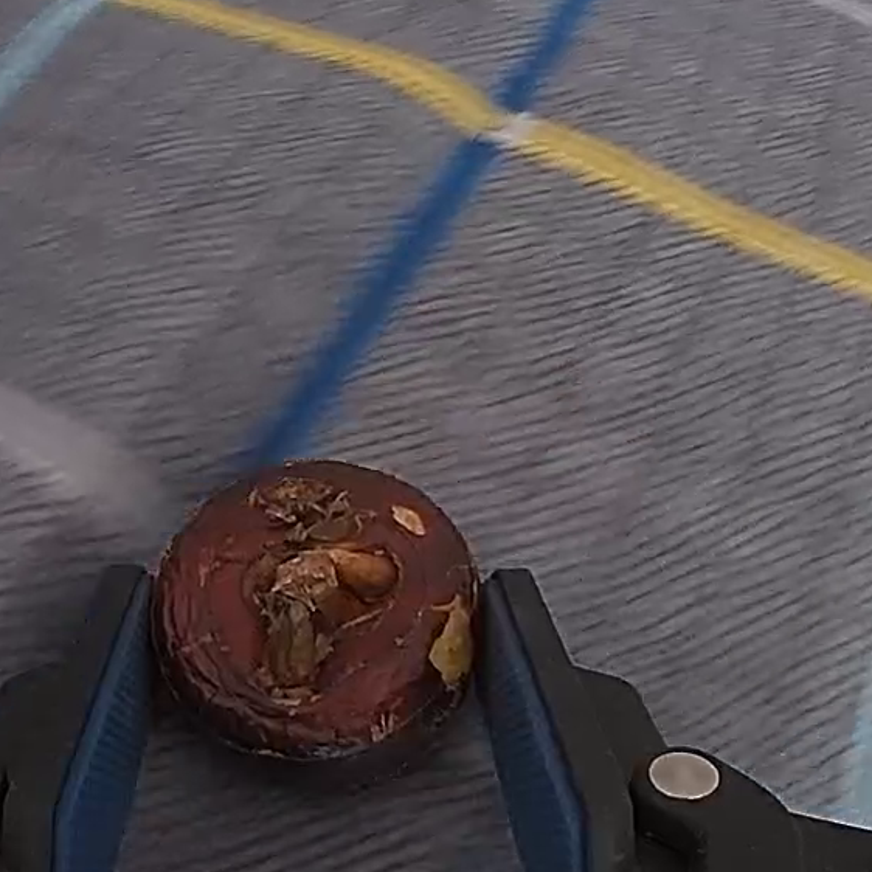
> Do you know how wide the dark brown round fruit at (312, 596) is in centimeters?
3.9 centimetres
